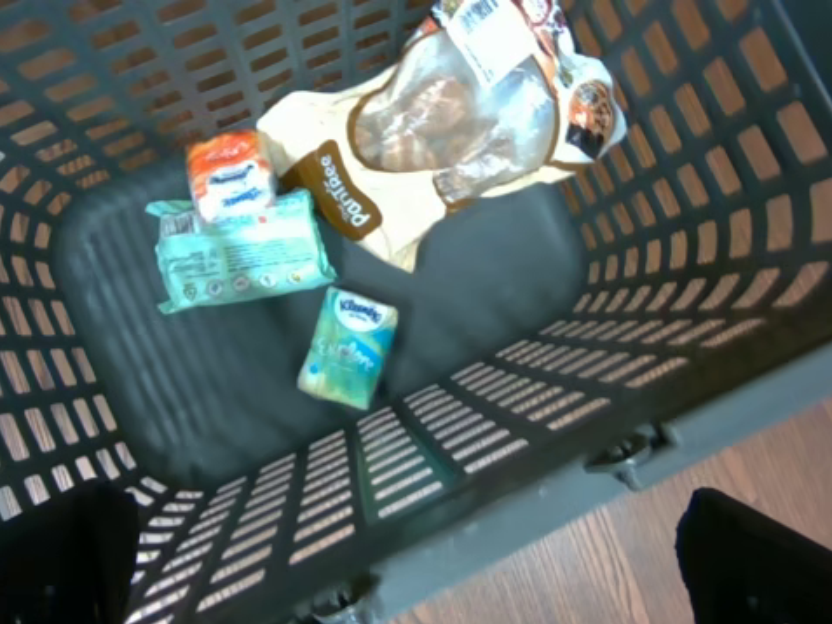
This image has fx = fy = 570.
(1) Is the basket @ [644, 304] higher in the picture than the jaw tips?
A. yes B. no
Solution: A
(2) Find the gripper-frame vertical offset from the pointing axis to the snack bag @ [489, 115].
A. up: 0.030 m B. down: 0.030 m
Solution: A
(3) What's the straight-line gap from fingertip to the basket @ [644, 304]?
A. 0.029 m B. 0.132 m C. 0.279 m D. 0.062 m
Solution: C
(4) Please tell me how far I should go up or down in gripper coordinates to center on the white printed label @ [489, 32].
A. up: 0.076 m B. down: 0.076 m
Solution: A
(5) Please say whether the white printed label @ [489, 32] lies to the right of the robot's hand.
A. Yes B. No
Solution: A
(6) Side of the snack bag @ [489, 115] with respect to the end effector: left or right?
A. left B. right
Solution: B
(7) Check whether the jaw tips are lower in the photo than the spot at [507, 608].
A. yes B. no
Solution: B
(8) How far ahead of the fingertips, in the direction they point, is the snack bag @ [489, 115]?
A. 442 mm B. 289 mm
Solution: B
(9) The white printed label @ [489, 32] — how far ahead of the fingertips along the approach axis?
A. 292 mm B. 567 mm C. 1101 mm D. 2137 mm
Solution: A
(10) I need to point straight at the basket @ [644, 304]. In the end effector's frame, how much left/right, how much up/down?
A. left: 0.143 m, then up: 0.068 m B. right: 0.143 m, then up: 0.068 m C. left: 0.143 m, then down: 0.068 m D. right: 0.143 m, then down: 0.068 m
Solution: D
